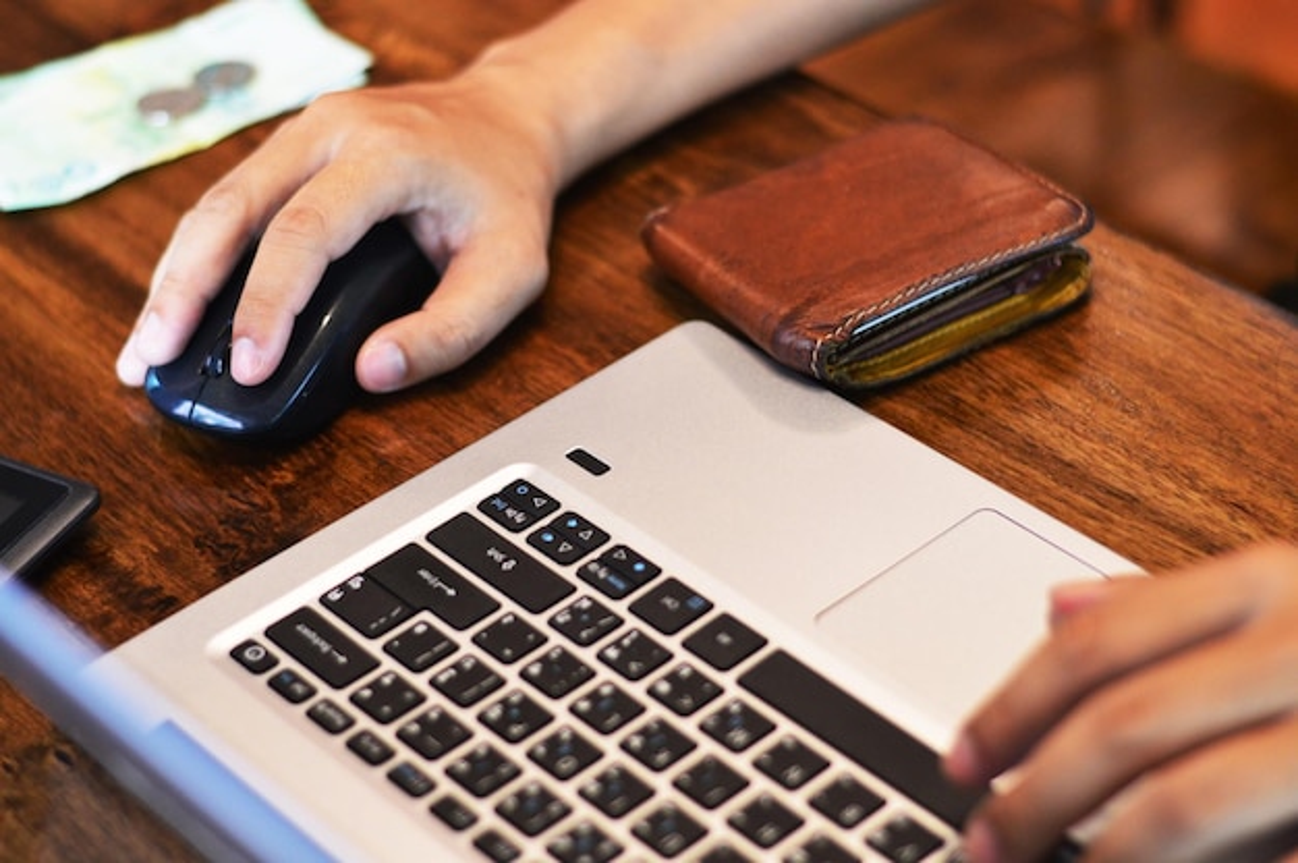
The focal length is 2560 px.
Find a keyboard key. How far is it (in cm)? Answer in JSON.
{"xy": [859, 733], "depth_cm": 63.1}
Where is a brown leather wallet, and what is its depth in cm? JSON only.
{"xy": [880, 254], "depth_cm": 74.4}
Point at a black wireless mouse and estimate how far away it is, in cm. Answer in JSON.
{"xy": [307, 351], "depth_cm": 73.7}
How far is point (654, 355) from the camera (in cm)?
75.6
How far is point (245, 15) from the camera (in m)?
0.964
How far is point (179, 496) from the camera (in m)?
0.730
